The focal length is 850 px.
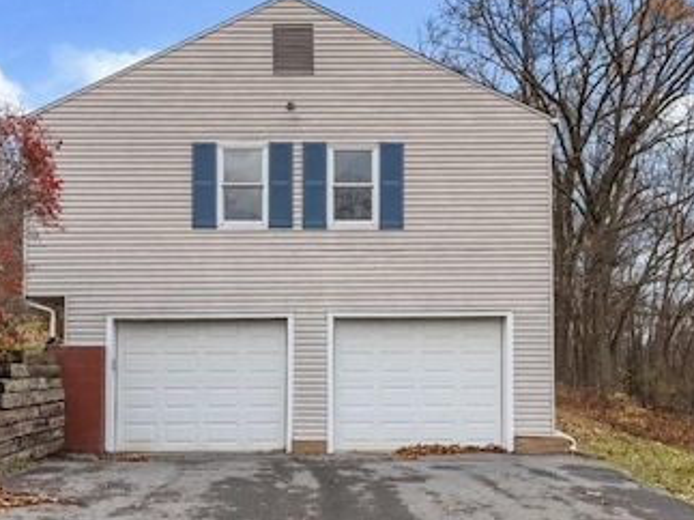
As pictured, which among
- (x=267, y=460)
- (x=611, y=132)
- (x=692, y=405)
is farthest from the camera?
(x=692, y=405)

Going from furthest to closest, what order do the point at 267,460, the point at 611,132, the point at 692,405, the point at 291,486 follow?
the point at 692,405 > the point at 611,132 > the point at 267,460 > the point at 291,486

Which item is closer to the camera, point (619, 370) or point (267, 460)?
point (267, 460)

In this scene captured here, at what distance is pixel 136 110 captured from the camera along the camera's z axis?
1205cm

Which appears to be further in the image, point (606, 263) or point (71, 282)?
point (606, 263)

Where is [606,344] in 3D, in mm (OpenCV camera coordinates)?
(6425, 2128, 21486)

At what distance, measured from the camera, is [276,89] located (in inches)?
481

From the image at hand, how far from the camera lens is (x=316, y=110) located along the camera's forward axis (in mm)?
12195

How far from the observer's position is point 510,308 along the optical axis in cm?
1207

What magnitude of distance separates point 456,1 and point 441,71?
10.8 metres

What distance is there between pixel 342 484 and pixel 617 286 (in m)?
17.5

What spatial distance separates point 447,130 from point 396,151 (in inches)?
32.1

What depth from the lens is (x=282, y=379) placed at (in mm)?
11814

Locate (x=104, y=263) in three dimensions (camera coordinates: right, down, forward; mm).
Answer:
(-3432, 47, 11756)

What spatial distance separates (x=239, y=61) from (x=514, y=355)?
18.8 feet

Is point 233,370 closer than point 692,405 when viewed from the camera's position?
Yes

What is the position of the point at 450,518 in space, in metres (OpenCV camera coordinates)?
(0.86, 2.18, 7.11)

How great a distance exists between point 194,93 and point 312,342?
3953 mm

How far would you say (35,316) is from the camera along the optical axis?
38.4ft

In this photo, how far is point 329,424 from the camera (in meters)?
11.8

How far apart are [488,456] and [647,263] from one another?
15222mm

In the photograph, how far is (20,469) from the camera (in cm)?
934

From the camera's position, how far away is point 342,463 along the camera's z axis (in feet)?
35.2
